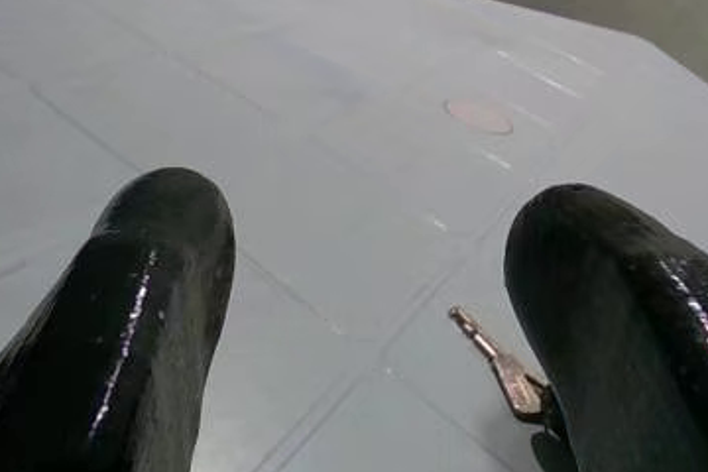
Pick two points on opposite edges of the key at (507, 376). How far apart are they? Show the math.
Physical size ≈ 5.0 cm
Opposite edges: (452, 322), (546, 415)
Size in the image = √((546 - 452)² + (415 - 322)²) = 132 px
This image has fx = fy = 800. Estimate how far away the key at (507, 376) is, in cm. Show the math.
Distance = focal length × physical size / size in the image = 800 × 5.0 / 132 = 30.3 cm
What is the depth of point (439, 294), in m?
0.329
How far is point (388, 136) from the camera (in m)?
0.471
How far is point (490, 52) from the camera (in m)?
0.728
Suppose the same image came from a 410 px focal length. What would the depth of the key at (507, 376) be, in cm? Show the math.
Distance = focal length × physical size / size in the image = 410 × 5.0 / 132 = 15.5 cm
